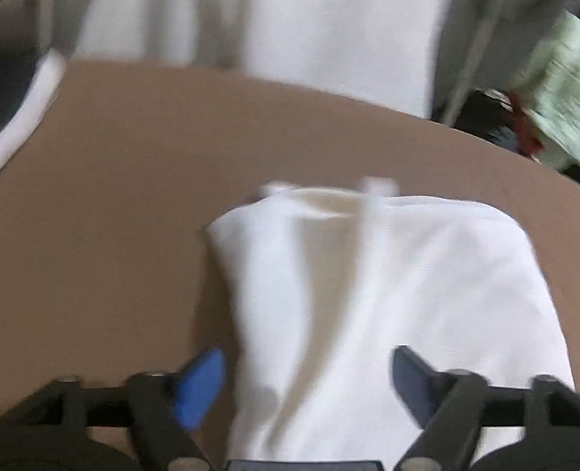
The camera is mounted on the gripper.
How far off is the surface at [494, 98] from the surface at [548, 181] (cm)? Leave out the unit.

43

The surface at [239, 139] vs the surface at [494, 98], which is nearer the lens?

surface at [239, 139]

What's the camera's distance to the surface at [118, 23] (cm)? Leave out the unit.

76

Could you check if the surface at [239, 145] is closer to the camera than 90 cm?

Yes

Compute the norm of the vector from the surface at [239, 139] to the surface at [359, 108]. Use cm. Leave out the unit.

29

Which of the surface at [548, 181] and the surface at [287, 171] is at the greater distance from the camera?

surface at [548, 181]

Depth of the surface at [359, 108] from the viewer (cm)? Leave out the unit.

69

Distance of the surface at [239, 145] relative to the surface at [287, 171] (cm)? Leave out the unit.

8

